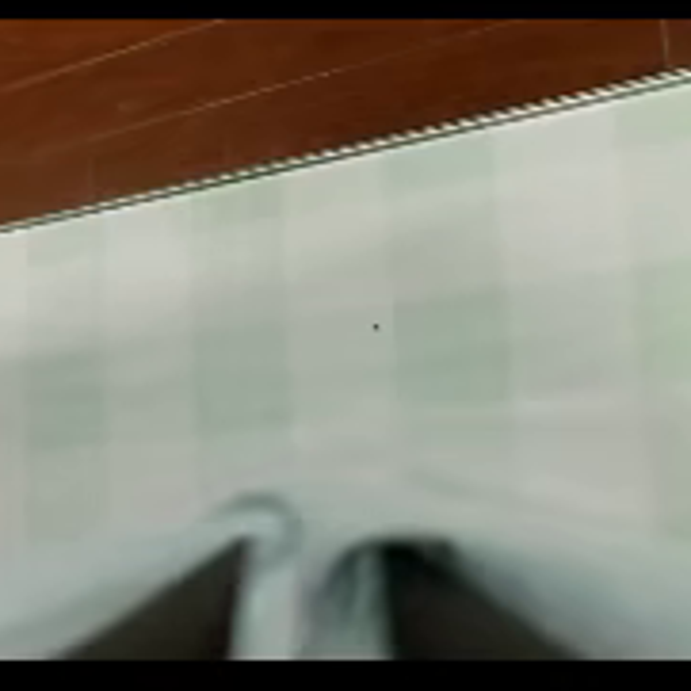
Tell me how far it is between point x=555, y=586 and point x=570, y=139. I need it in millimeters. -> approx. 148 millimeters
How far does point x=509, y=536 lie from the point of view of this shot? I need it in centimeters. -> approx. 28.3 centimeters
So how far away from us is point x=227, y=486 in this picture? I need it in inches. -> approx. 12.6 inches
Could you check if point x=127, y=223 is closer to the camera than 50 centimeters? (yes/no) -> yes
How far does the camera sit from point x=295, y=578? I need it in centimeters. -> approx. 30.4 centimeters
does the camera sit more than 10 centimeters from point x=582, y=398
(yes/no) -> yes
